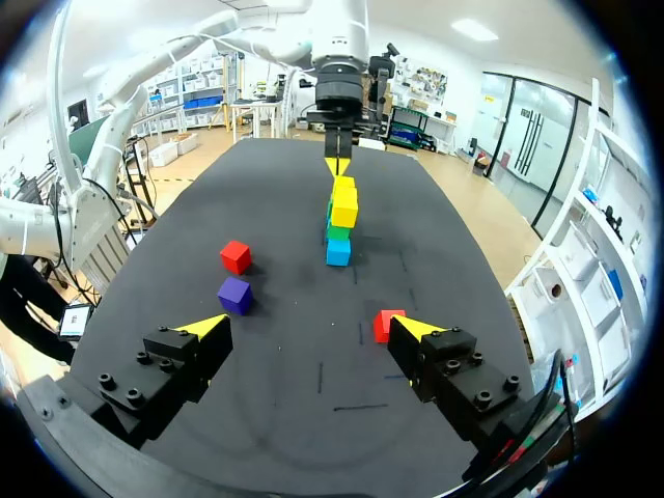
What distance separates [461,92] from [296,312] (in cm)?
537.7

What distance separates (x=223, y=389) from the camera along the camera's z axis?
17.1 centimetres

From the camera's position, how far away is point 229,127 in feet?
11.456

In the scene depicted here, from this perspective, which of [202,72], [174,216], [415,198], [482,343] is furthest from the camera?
[202,72]

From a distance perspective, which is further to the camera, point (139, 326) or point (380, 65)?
point (380, 65)

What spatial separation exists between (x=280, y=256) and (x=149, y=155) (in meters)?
3.154

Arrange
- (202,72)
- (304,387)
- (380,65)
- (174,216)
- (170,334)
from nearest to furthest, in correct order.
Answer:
(170,334)
(304,387)
(174,216)
(380,65)
(202,72)

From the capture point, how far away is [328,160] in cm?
34.1

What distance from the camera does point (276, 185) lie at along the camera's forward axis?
0.481m

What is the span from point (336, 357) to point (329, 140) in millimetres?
313

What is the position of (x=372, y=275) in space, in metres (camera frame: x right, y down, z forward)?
(0.080, 0.049, 0.309)

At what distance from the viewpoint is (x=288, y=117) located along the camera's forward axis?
3447mm

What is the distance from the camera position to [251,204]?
414mm

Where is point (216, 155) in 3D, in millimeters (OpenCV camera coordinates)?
(-1345, -1144, 2526)

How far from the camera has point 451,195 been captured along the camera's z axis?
7.611 ft

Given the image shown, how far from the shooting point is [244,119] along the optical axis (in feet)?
11.300

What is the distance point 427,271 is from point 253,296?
26.7cm

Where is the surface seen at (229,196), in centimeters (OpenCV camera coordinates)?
(-18.6, -9.5, 43.1)

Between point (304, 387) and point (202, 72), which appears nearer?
point (304, 387)

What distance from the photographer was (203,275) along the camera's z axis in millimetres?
277

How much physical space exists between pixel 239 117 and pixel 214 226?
3967 mm

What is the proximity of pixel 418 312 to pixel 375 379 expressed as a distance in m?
0.113

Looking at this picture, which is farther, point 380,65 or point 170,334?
point 380,65
